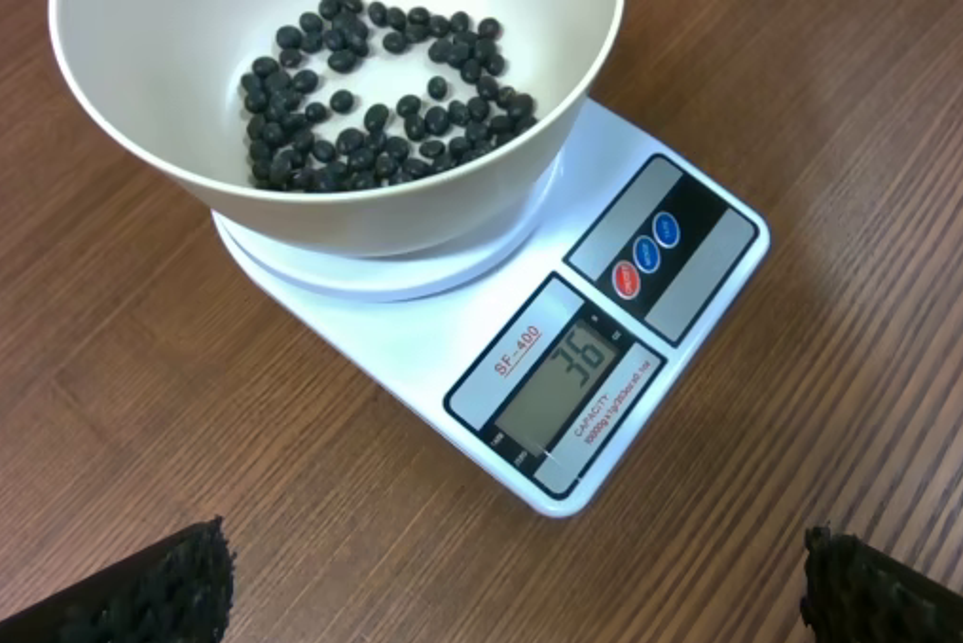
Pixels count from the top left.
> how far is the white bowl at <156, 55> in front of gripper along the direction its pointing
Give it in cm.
15.8
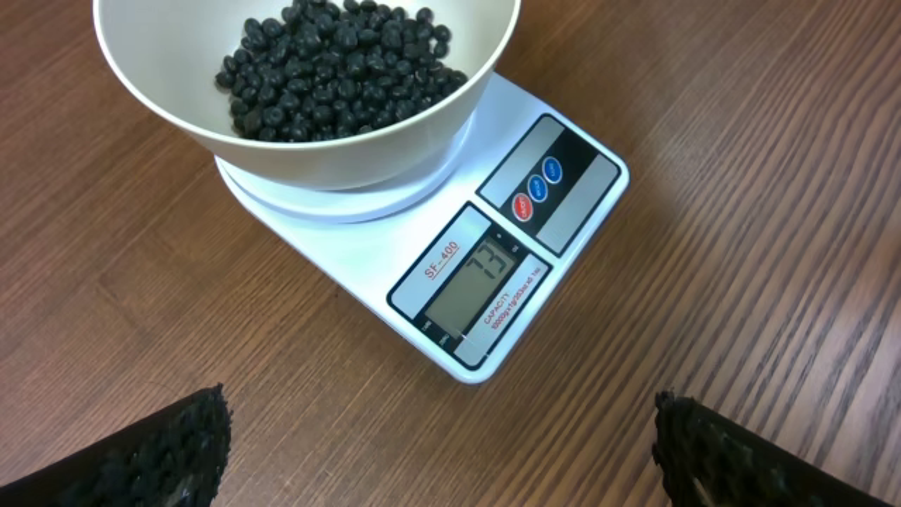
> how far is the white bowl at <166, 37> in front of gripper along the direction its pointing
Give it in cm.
15.9
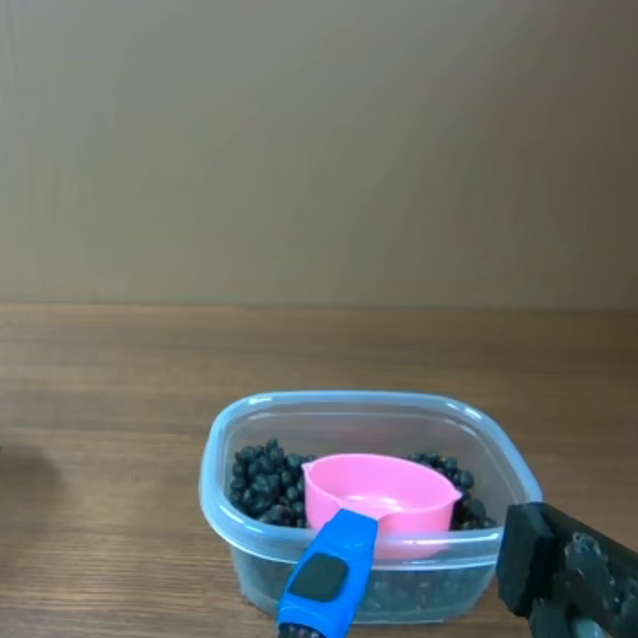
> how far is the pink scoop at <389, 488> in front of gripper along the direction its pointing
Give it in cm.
17.3
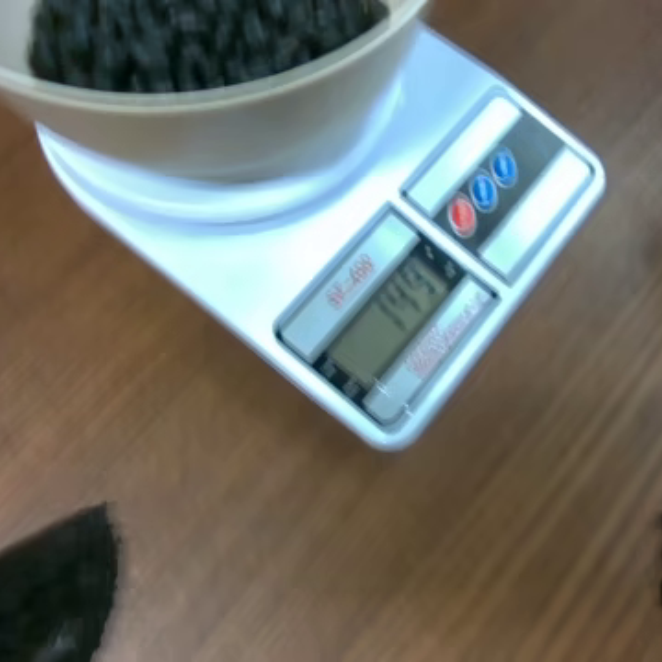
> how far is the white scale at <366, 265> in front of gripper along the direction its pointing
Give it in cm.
13.9
